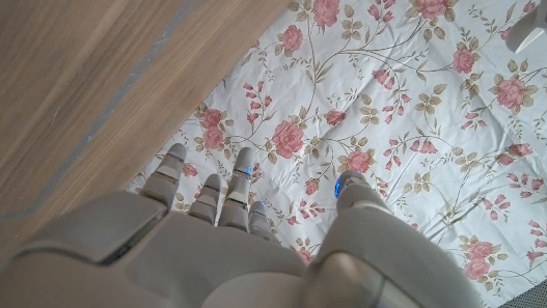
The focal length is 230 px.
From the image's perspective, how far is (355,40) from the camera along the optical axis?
54.7cm

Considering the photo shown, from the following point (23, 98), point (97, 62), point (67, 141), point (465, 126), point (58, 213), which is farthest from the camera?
point (465, 126)

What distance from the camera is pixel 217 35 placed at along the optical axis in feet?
1.308

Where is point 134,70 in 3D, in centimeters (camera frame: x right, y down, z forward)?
(-18.5, -10.2, 30.1)

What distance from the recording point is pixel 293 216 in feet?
2.007

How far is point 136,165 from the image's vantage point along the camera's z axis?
1.762ft

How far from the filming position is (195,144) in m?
0.606

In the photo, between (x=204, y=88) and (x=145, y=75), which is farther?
(x=204, y=88)

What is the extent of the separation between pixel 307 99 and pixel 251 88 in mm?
138

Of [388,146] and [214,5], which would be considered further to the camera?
[388,146]

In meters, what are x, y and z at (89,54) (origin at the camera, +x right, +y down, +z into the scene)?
(-0.191, -0.095, 0.234)

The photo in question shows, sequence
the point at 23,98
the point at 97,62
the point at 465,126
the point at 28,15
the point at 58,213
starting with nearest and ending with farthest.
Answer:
the point at 28,15, the point at 23,98, the point at 97,62, the point at 58,213, the point at 465,126

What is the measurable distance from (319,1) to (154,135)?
45.1 centimetres

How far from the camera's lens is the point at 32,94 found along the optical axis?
21.4cm

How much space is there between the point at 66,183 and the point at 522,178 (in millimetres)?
926

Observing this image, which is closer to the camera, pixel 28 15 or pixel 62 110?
pixel 28 15

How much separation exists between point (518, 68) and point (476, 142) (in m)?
0.148

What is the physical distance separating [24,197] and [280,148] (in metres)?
0.481

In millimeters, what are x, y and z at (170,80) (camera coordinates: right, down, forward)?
(-173, -113, 385)

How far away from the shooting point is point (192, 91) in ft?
1.570

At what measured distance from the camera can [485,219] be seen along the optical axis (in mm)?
576

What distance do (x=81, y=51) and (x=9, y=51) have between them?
55mm

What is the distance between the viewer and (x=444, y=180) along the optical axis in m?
0.576
